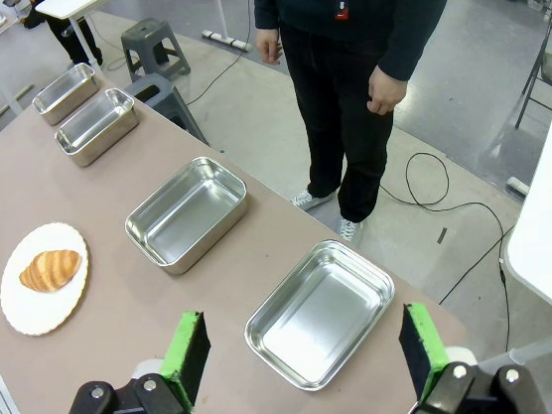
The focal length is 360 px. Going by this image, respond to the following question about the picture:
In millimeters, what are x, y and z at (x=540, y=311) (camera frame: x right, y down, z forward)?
(1163, 452, 1220)

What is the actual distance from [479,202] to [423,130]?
520mm

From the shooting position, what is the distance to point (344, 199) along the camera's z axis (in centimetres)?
141.4

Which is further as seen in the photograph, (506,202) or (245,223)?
(506,202)

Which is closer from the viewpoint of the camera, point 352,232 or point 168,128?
point 168,128

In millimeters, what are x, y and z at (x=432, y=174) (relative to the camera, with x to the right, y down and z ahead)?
(781, -168, 1670)

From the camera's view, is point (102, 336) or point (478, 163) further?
point (478, 163)

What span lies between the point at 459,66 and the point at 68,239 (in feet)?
8.245

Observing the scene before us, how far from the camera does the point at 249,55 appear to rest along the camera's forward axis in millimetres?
2405

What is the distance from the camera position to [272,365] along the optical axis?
40.7 centimetres

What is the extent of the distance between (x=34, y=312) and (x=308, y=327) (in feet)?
1.563

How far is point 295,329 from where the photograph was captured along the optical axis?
0.472 metres

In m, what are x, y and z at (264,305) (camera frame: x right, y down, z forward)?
(-0.015, 0.125, 0.444)

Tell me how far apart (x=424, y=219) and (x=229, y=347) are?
1.310 m

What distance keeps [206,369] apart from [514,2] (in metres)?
4.298

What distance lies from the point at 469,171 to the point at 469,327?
81.8 centimetres

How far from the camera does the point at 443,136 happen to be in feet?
5.919

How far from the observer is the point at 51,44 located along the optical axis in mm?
3121

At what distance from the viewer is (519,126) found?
70.89 inches

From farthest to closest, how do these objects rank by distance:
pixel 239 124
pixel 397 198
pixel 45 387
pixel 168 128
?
pixel 239 124 → pixel 397 198 → pixel 168 128 → pixel 45 387

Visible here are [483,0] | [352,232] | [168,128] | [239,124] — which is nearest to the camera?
[168,128]

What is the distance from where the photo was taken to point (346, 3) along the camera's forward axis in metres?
0.619

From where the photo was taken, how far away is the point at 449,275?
4.532 ft
